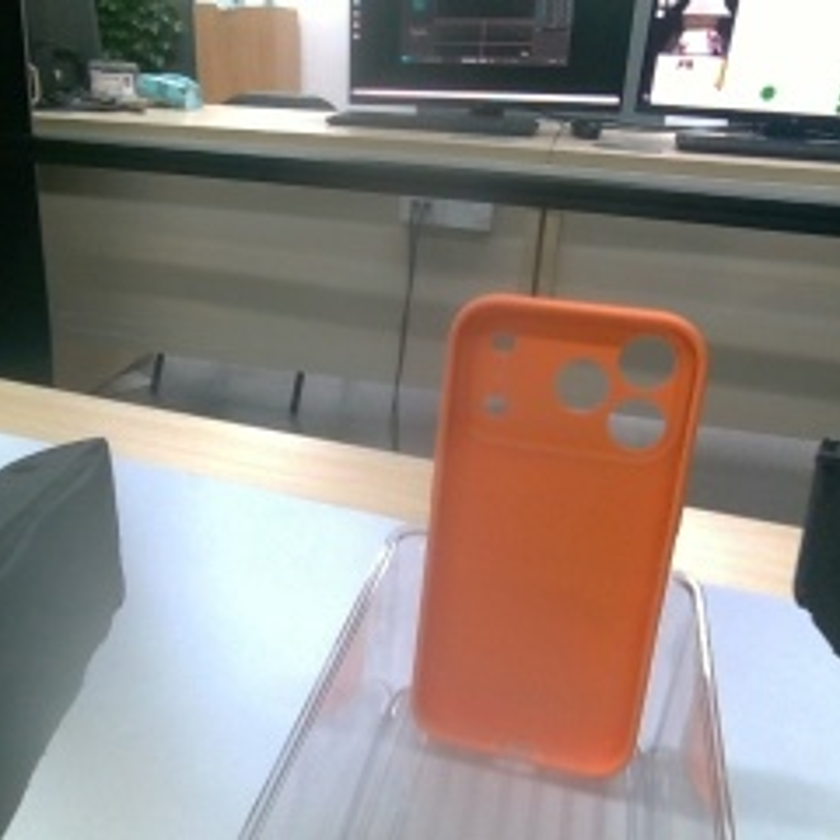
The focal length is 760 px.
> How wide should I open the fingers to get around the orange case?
76 mm
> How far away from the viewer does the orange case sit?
238 mm
